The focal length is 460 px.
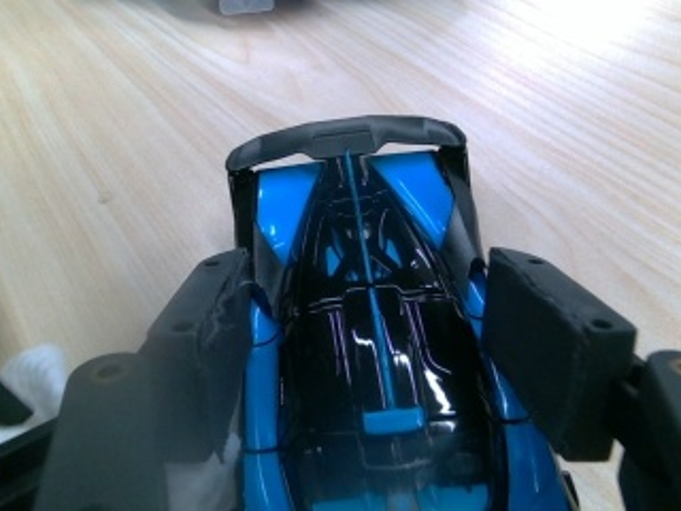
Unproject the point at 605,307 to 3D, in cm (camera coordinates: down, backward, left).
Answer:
(0.8, -7.0, -3.9)

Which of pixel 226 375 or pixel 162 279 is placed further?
pixel 162 279

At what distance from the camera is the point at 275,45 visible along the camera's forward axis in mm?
222

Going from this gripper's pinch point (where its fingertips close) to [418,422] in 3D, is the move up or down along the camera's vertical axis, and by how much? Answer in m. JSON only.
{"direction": "down", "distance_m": 0.024}

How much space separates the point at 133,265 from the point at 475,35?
18.4 cm

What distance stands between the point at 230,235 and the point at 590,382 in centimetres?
11.9

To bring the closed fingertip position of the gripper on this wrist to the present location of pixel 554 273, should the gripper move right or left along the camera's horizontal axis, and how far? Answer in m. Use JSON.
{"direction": "right", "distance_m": 0.031}

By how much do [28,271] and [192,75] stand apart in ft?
0.37

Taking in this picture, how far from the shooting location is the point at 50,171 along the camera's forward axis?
0.587 ft

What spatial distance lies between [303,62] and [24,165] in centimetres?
12.6

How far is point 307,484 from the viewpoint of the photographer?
0.09 meters

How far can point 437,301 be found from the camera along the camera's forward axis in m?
0.09

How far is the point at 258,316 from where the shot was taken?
0.10 metres

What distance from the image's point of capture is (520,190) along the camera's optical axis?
0.535 ft

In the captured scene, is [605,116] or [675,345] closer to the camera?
[675,345]

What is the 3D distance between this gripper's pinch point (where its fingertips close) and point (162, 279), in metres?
0.07

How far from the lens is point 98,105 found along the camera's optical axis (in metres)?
0.20

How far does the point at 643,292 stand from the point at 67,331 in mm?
173

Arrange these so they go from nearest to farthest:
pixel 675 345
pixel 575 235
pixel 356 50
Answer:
pixel 675 345 < pixel 575 235 < pixel 356 50

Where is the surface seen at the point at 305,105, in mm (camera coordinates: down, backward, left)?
(-63, -195, 15)

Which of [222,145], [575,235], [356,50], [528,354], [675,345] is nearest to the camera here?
[528,354]

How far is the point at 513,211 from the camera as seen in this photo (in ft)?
0.52

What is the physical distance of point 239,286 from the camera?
87 millimetres

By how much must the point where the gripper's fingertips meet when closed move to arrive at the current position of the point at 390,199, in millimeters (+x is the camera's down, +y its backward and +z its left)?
(-21, -10, -8)

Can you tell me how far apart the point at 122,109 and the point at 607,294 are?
20.0 centimetres

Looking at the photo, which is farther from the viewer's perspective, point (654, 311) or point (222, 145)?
point (222, 145)

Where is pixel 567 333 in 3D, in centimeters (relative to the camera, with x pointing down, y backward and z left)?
(1.1, -6.7, -3.3)
